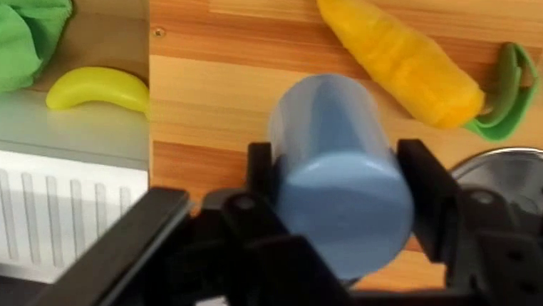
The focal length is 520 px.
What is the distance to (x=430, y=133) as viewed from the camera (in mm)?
321

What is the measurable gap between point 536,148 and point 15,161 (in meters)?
0.349

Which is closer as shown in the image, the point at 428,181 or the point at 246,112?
the point at 428,181

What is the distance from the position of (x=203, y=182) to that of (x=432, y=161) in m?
0.227

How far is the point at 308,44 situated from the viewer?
0.987ft

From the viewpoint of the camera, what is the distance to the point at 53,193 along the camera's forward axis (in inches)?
15.16

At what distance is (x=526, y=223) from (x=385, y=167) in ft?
0.121

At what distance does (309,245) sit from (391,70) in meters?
0.183

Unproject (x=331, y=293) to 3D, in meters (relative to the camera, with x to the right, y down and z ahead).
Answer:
(0.010, 0.023, 0.089)

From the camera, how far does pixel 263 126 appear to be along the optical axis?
331 millimetres

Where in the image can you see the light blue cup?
(345,210)

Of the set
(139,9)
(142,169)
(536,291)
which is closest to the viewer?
(536,291)

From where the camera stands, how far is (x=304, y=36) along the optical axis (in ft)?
0.980

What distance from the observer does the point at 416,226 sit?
0.515 feet

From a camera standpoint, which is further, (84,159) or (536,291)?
(84,159)

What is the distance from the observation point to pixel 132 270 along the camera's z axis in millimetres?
100

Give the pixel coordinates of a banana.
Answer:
(99, 88)

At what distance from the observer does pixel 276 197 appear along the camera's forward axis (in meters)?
0.152

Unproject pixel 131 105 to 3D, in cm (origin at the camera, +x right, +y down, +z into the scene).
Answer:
(-11.5, -3.9, 42.3)
